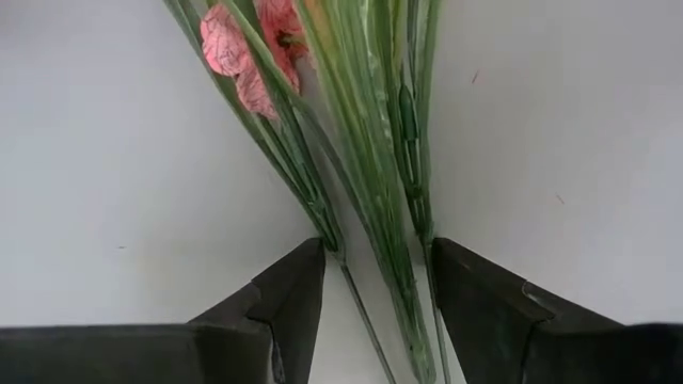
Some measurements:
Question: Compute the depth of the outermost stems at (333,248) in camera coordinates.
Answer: roughly 11.3 cm

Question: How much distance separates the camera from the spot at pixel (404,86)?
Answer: roughly 10.0 cm

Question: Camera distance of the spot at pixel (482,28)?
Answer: roughly 9.9 cm

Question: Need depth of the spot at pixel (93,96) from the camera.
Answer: roughly 10.2 cm

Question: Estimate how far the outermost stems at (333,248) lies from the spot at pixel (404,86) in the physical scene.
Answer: roughly 5.5 cm

